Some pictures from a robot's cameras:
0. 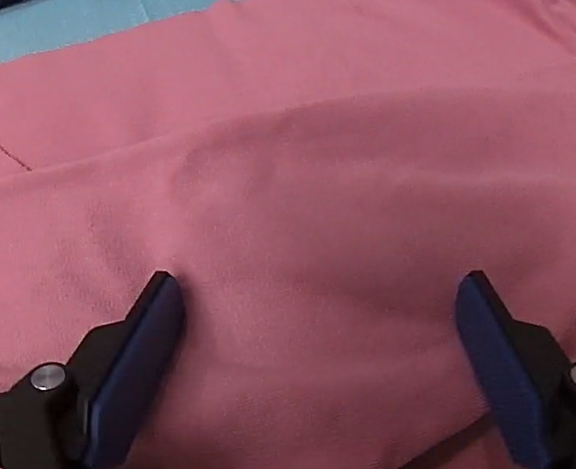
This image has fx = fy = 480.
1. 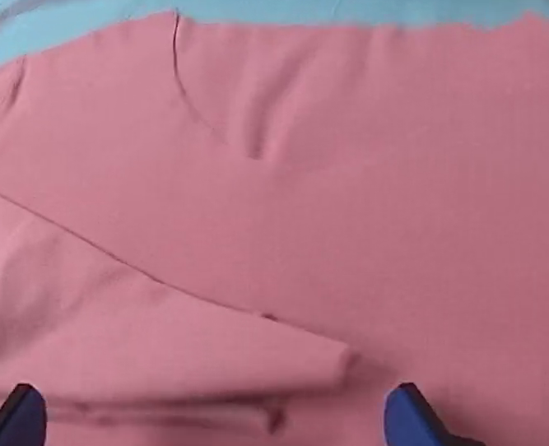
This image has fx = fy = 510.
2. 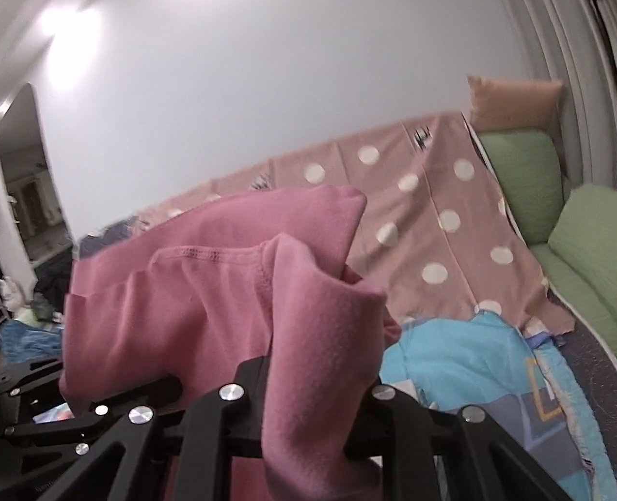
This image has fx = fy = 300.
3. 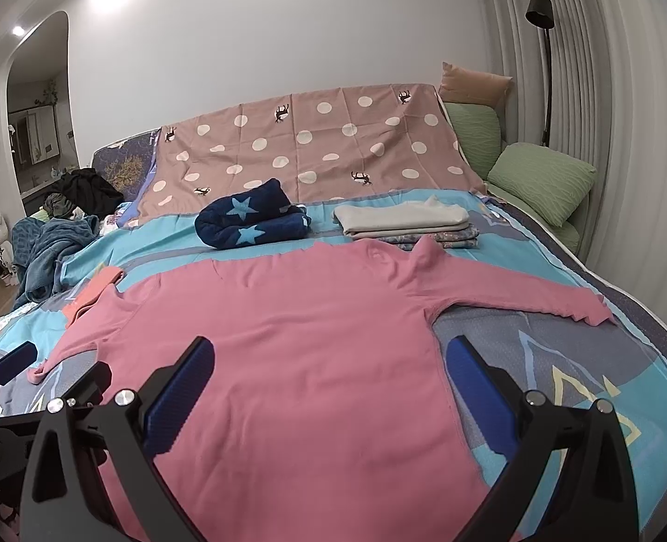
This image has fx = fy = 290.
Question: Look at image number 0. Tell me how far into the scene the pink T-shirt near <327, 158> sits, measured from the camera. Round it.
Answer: 5 inches

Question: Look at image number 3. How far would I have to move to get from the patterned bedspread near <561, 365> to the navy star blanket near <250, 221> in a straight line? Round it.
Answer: 22 inches

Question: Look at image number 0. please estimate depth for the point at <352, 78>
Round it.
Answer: 6 inches

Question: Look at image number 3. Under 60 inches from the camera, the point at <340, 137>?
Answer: yes

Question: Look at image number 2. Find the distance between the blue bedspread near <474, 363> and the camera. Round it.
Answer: 16 inches

